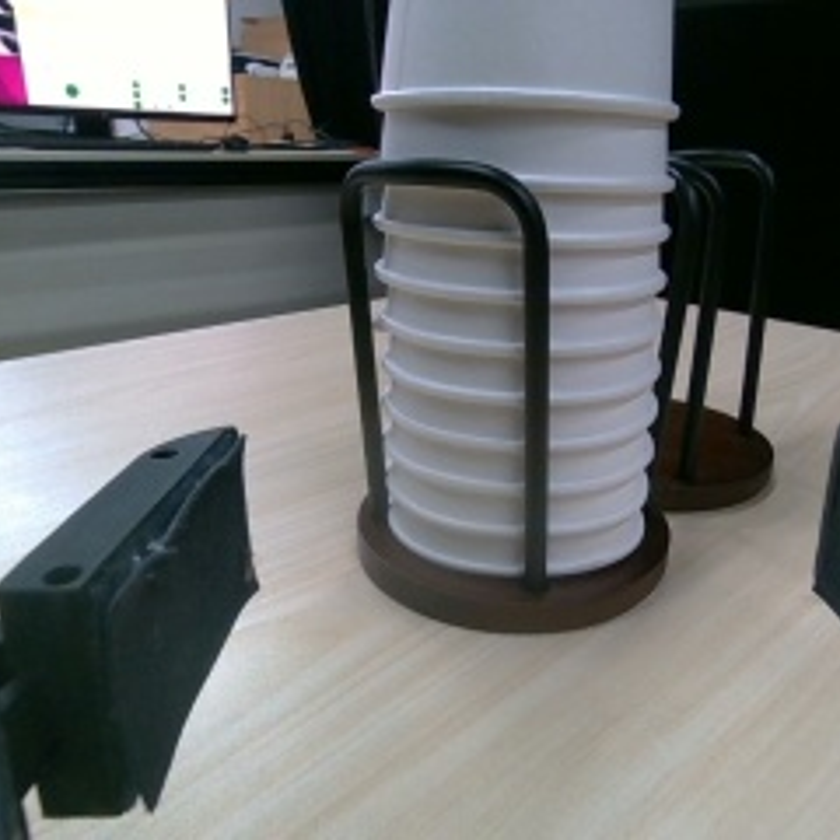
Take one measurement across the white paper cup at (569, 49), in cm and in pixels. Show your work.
True size ~ 7.4 cm
Edges: (386, 49), (670, 49)
Size in pixels = 670 - 386 = 284 px
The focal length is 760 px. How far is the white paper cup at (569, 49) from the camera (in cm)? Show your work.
Distance = focal length * true size / size in pixels = 760 * 7.4 / 284 = 19.8 cm
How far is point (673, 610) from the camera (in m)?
0.234
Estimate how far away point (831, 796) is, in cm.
16.8
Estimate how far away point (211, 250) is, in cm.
154.9
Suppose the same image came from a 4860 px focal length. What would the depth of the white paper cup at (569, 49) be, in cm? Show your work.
Distance = focal length * true size / size in pixels = 4860 * 7.4 / 284 = 126.6 cm
